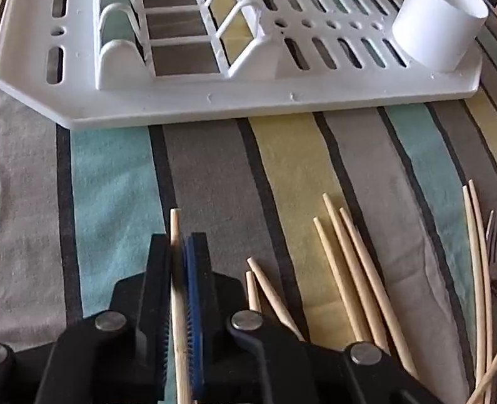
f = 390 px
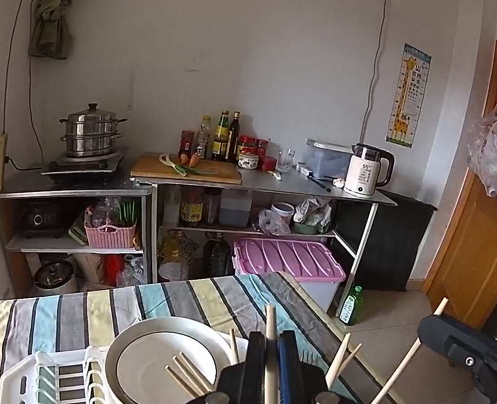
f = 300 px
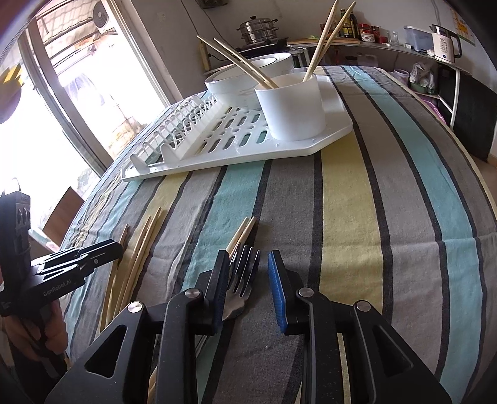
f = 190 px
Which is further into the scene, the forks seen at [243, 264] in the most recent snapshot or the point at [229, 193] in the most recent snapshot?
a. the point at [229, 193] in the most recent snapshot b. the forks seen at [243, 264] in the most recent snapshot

a

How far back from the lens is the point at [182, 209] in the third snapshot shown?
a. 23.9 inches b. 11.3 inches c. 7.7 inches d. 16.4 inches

c

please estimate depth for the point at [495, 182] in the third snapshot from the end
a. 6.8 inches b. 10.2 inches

b

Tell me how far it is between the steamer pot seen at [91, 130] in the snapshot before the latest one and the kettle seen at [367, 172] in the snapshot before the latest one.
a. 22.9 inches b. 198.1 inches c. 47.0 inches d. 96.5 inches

c

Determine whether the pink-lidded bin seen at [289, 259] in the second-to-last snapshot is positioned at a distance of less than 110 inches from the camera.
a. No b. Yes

b

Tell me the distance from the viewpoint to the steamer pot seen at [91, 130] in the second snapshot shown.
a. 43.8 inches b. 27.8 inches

a

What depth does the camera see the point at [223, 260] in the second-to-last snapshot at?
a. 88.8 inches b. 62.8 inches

b

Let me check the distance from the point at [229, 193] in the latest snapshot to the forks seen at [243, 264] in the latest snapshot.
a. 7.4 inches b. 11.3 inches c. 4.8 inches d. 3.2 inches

d

